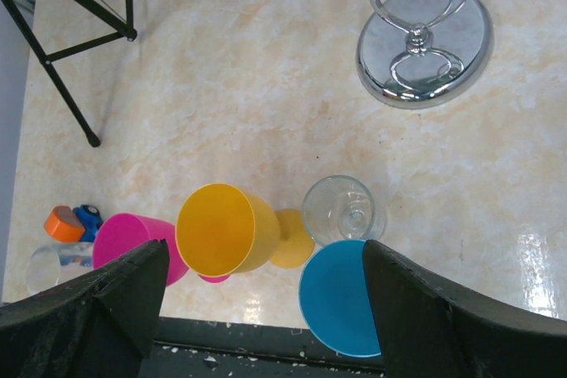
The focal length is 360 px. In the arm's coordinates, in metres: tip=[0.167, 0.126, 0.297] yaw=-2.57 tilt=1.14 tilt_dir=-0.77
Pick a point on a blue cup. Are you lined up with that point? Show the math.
Blue cup: pixel (333, 292)
Spot straight below the gripper: (344, 261)
Offset right in the picture ≈ -0.010 m
Offset up in the picture ≈ -0.023 m
Picture right, in the arm's axes = (cos(yaw), sin(yaw)) = (cos(-2.57), sin(-2.57)) = (-0.841, -0.541)
Picture up, in the arm's axes = (-sin(yaw), cos(yaw)) = (0.541, -0.841)
Move = offset right × picture right + offset up × picture up = -0.010 × (-0.841, -0.541) + (-0.023) × (0.541, -0.841) = (-0.004, 0.025) m
New position = tip + move = (0.167, 0.126) + (-0.004, 0.025) = (0.163, 0.151) m
Distance to move = √((-0.004)² + 0.025²) = 0.025 m
Lined up (within 0.02 m)? 0.025 ≥ 0.02, so no
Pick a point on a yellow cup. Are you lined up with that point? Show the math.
Yellow cup: pixel (227, 227)
Spot straight below the gripper: (344, 261)
Offset right in the picture ≈ -0.122 m
Offset up in the picture ≈ 0.037 m
Picture right, in the arm's axes = (cos(yaw), sin(yaw)) = (cos(-2.57), sin(-2.57)) = (-0.841, -0.541)
Picture up, in the arm's axes = (-sin(yaw), cos(yaw)) = (0.541, -0.841)
Move = offset right × picture right + offset up × picture up = -0.122 × (-0.841, -0.541) + 0.037 × (0.541, -0.841) = (0.123, 0.035) m
New position = tip + move = (0.167, 0.126) + (0.123, 0.035) = (0.290, 0.161) m
Distance to move = √(0.123² + 0.035²) = 0.128 m
Lined up (within 0.02 m)? 0.128 ≥ 0.02, so no
